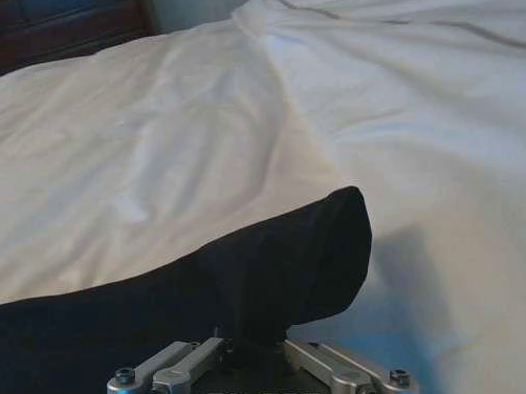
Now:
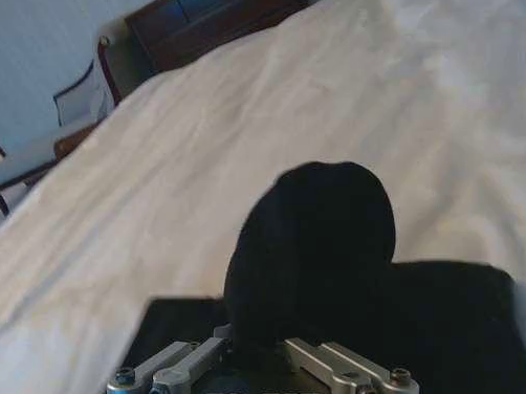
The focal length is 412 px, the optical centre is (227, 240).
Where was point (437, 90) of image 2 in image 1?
[128, 156]
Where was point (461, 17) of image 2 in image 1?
[180, 94]
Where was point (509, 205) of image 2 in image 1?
[101, 264]
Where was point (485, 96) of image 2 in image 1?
[145, 169]
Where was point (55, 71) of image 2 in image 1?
out of view
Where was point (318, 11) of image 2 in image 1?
[120, 51]
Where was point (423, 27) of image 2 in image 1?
[156, 96]
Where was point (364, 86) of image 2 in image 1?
[89, 141]
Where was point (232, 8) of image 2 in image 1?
[76, 22]
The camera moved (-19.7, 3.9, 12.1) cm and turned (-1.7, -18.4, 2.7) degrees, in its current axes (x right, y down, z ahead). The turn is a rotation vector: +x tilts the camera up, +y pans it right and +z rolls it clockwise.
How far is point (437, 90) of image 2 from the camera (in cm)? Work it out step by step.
In image 1: (128, 156)
Lens distortion: small
Corrected for the turn = (128, 156) rotated by (1.7, 18.4, -2.7) degrees = (258, 147)
Disparity in x = 258 - 437 = -179 px
Pixels from centre = 258 - 227 = 31 px
Depth = (focal length * move right - pixels from centre * move ahead) / disparity = (412 * (-19.7) - 31 * 12.1) / (-179) = (-8116.4 - 375.1) / (-179) = -8491.5 / (-179) = 47.4 cm
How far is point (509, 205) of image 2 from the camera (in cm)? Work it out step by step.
In image 1: (101, 264)
Lens distortion: small
Corrected for the turn = (101, 264) rotated by (1.7, 18.4, -2.7) degrees = (238, 253)
Disparity in x = 238 - 509 = -271 px
Pixels from centre = 238 - 227 = 11 px
Depth = (focal length * move right - pixels from centre * move ahead) / disparity = (412 * (-19.7) - 11 * 12.1) / (-271) = (-8116.4 - 133.1) / (-271) = -8249.5 / (-271) = 30.4 cm
